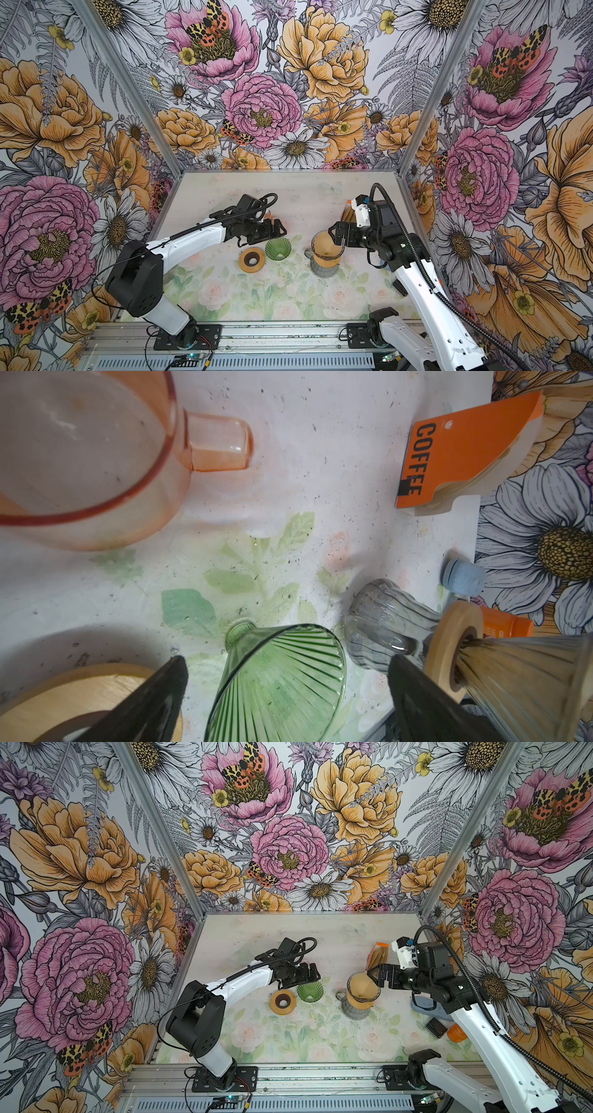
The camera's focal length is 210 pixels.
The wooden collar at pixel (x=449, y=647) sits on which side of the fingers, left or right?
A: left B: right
B

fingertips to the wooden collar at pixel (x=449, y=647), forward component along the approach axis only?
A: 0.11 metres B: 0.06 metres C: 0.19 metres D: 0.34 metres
B

